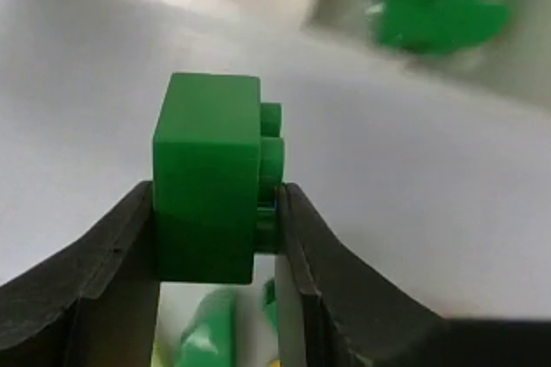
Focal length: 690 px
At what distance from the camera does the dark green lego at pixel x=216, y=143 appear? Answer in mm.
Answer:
122 mm
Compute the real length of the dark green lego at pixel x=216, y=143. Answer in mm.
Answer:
43 mm
